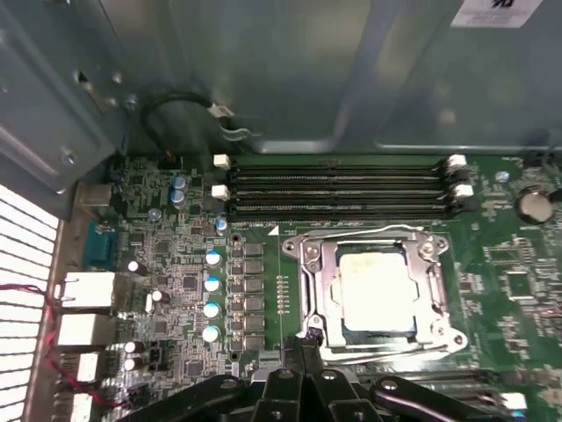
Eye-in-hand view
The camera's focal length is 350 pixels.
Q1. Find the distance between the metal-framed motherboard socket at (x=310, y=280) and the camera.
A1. 20.1 cm.

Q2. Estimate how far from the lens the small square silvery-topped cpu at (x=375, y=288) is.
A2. 19.8 cm.

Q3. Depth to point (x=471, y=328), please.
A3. 20.1 cm.

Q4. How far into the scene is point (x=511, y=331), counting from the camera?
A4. 20.2 cm.

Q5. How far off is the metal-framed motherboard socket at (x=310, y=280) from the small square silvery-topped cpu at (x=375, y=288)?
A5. 3.7 cm.

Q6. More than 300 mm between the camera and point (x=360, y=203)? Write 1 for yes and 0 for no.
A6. 0

